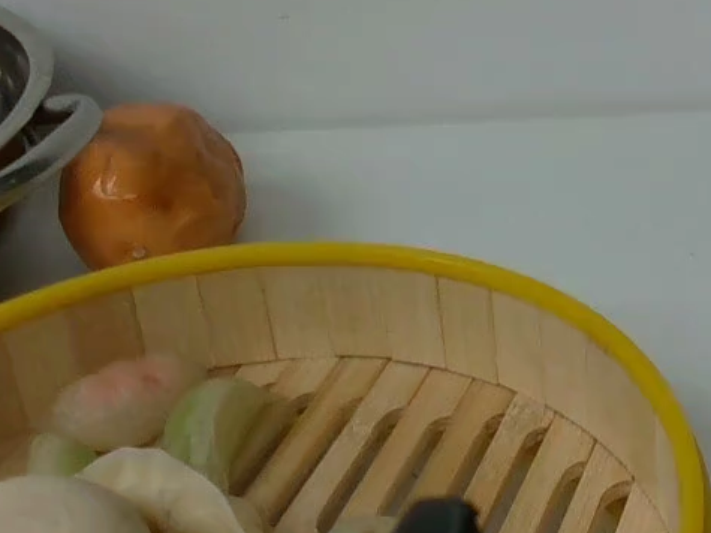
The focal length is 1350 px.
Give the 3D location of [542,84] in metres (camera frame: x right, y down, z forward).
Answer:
(0.078, -0.077, 0.565)

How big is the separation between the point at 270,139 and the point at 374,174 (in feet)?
0.195

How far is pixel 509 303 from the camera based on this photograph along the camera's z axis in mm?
367

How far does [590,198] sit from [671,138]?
5.6 centimetres

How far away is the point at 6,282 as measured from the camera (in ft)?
1.681

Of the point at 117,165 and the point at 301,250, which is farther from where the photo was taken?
the point at 117,165

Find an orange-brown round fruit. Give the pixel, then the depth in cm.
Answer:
[154,180], 45.7 cm

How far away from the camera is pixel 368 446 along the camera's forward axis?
38.3 cm

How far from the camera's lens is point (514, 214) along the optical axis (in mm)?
503

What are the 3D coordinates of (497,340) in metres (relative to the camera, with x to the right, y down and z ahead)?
(0.040, 0.021, 0.380)

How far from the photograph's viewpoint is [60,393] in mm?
393

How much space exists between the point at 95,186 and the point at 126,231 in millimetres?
17

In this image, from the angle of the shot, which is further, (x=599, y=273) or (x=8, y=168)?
(x=599, y=273)

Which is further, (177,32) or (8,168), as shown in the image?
(177,32)

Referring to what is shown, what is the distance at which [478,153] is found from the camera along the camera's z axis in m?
0.549

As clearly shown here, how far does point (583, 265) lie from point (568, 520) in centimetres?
14.5

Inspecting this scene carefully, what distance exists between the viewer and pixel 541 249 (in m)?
0.480

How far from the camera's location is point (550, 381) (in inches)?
14.62
